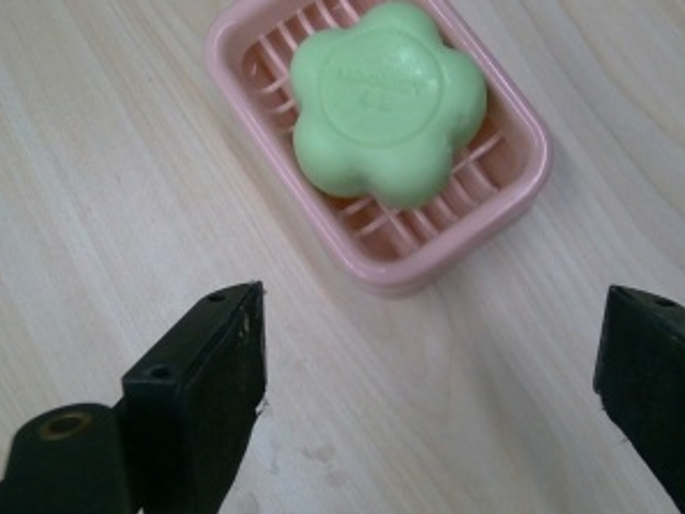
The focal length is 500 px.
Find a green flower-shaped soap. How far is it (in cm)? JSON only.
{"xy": [388, 86], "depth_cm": 15.2}
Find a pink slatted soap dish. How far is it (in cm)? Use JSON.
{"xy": [395, 247], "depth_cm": 17.3}
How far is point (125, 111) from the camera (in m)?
0.217
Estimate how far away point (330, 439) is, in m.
0.194
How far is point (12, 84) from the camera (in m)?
0.223
